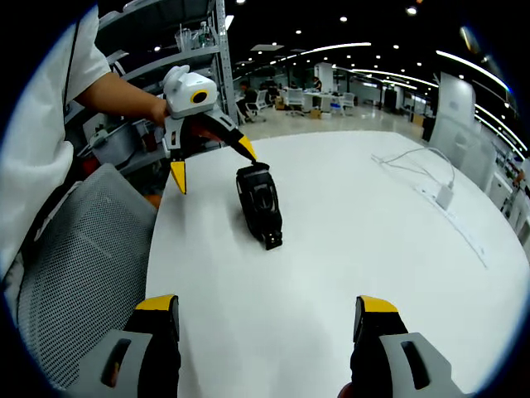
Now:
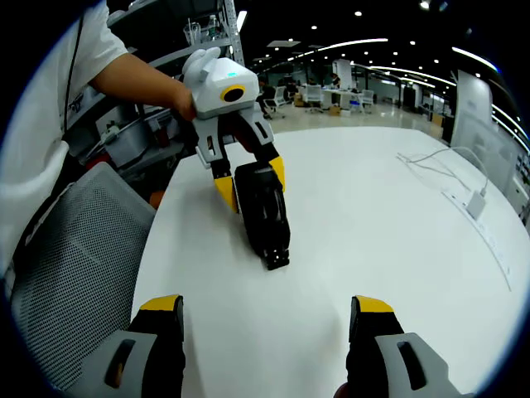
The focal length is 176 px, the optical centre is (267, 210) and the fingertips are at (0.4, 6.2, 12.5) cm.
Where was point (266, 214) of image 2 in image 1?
[265, 204]
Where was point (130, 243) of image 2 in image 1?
[136, 238]
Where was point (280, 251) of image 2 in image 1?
[274, 234]
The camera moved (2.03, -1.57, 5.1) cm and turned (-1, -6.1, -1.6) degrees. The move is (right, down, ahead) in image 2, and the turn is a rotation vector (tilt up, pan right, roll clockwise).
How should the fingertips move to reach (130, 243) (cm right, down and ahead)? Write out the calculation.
Same point in image 1: (136, 238)
Lens distortion: too large to triangulate
Depth ≈ 23.5 cm
Right of the camera ≈ -23.9 cm
Down from the camera ≈ 5.7 cm
From the fingertips = (right, down, depth) - fingertips = (-23.9, 5.7, 23.5) - (0.4, 6.2, 12.5) = (-24.3, -0.5, 11.0) cm
Between the fingers? no
